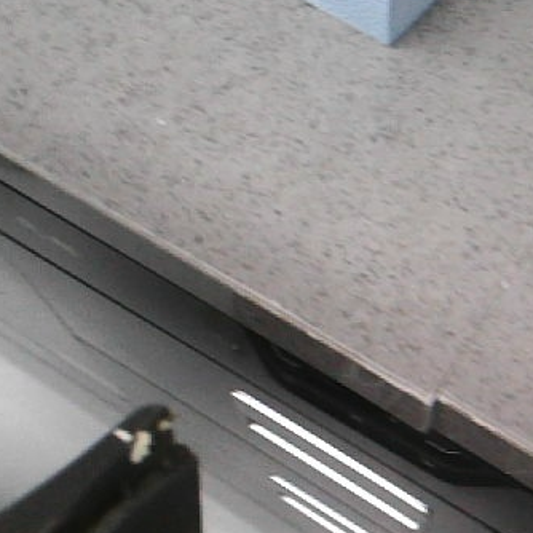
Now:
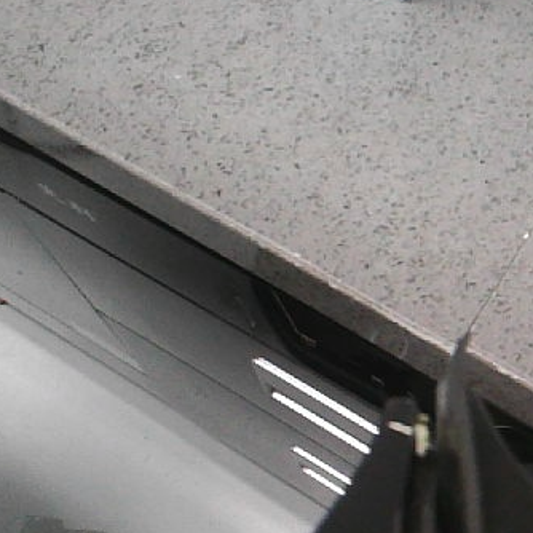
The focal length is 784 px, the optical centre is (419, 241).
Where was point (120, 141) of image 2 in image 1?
[101, 187]
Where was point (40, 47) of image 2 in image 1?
[24, 91]
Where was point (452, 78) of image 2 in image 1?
[435, 125]
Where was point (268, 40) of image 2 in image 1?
[253, 85]
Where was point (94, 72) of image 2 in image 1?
[78, 116]
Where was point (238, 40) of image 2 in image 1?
[223, 85]
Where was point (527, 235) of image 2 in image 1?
[506, 284]
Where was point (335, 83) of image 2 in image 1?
[319, 129]
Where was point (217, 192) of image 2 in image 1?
[197, 239]
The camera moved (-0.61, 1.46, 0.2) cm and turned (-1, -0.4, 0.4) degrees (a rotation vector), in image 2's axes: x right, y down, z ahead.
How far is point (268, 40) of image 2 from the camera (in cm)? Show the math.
In image 1: (253, 85)
Lens distortion: small
Without the rotation = (253, 85) rotated by (1, 0.4, -0.4) degrees = (257, 72)
Shift in y = 72 - 40 = 32 px
Pixels from centre = 72 - 241 = -169 px
Depth = (focal length × move down - pixels from centre × move ahead) / shift = (784 × 1.46 - (-169) × 0.2) / 32 = (1144.64 - (-33.8)) / 32 = 1178.44 / 32 = 36.8 cm
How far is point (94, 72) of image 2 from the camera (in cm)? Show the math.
In image 1: (78, 116)
Lens distortion: small
Without the rotation = (78, 116) rotated by (1, 0.4, -0.4) degrees = (83, 105)
Shift in y = 105 - 72 = 33 px
Pixels from centre = 105 - 241 = -136 px
Depth = (focal length × move down - pixels from centre × move ahead) / shift = (784 × 1.46 - (-136) × 0.2) / 33 = (1144.64 - (-27.2)) / 33 = 1171.84 / 33 = 35.5 cm
